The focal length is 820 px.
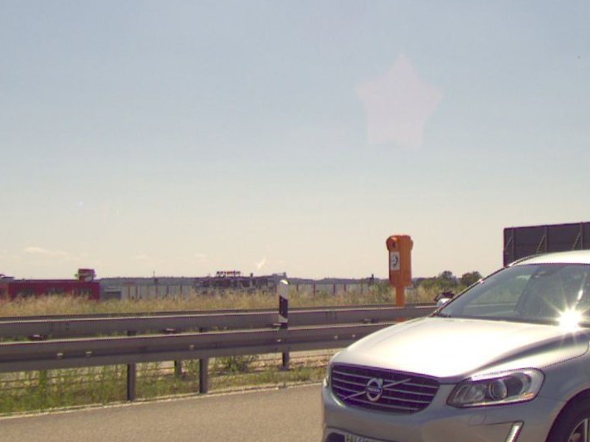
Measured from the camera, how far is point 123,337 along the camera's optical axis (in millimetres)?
9623

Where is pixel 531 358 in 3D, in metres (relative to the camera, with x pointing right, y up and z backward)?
(1.40, -0.78, -4.76)

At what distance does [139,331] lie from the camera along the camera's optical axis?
1127 centimetres

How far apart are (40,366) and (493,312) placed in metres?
5.20

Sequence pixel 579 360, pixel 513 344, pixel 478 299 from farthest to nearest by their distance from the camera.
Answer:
pixel 478 299 > pixel 513 344 > pixel 579 360

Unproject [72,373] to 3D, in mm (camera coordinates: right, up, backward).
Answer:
(-2706, -1803, -10166)

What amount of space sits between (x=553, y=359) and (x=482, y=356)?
44 cm

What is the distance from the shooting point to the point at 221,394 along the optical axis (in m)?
9.56

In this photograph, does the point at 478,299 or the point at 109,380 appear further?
the point at 109,380

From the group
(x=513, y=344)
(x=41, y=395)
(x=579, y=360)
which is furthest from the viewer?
(x=41, y=395)

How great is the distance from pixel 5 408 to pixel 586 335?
6820 mm

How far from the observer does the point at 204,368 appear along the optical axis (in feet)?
38.4

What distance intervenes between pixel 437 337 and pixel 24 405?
564 centimetres

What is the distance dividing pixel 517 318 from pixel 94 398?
6.21 metres

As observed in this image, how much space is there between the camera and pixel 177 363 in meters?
11.4

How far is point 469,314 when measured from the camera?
19.7 ft

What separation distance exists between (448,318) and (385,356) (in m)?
0.66

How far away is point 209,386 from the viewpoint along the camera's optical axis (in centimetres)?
1059

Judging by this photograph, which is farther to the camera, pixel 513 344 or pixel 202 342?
pixel 202 342

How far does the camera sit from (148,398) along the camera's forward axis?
9.56m

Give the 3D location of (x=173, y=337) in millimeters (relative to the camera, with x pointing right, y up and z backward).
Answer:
(-1459, -1365, -10006)

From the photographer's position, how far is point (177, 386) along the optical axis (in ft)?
37.3

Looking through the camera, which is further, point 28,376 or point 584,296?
point 28,376
